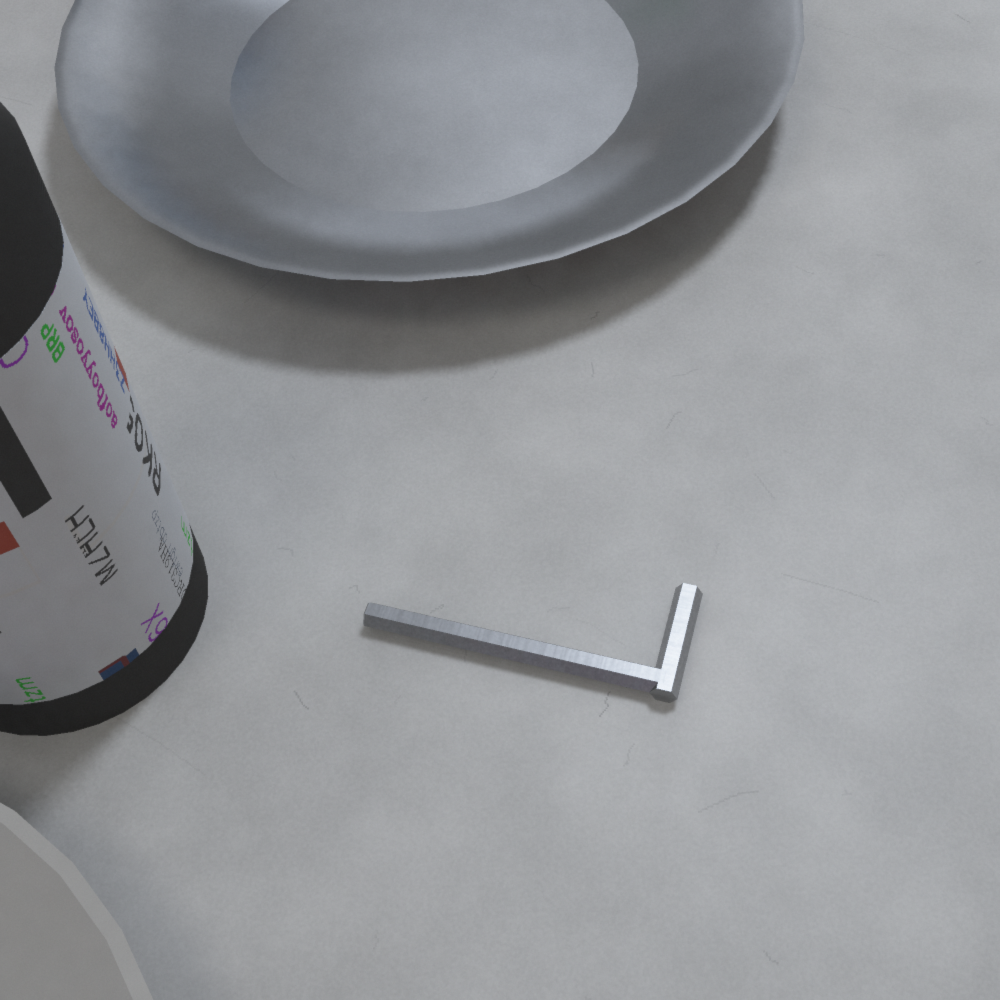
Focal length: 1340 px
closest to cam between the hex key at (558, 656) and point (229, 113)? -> Measured from the camera, the closer of the hex key at (558, 656) and point (229, 113) is the hex key at (558, 656).
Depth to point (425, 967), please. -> The estimated depth of point (425, 967) from the camera is 0.255m.
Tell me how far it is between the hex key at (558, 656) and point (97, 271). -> A string stretched from the hex key at (558, 656) to point (97, 271) would measure 0.177m.
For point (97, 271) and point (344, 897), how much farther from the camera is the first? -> Taking point (344, 897) as the reference, point (97, 271) is farther away by 0.105m.
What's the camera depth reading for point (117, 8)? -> The camera sees point (117, 8) at a depth of 0.407m.
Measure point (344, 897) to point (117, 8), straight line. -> Point (344, 897) and point (117, 8) are 0.281m apart.
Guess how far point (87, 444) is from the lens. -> From where the picture was taken, point (87, 444) is about 0.237m away.
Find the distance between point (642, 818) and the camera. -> Point (642, 818) has a depth from the camera of 0.270m.
